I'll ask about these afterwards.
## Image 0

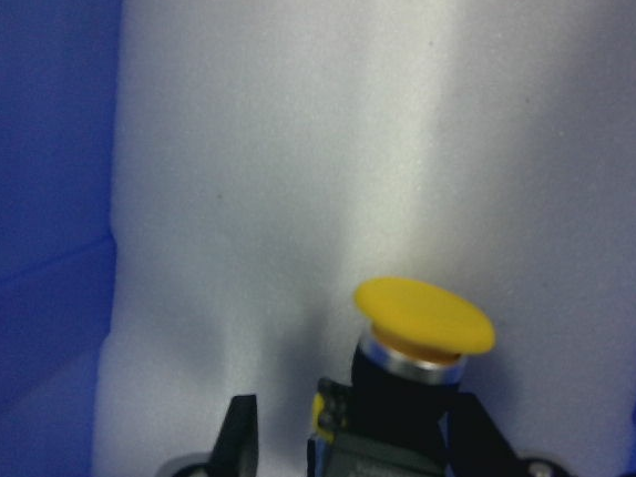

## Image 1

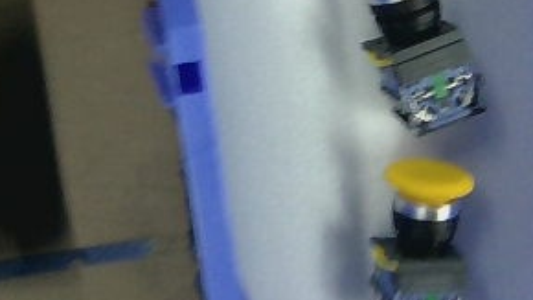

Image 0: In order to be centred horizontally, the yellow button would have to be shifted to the left.
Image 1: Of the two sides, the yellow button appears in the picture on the right.
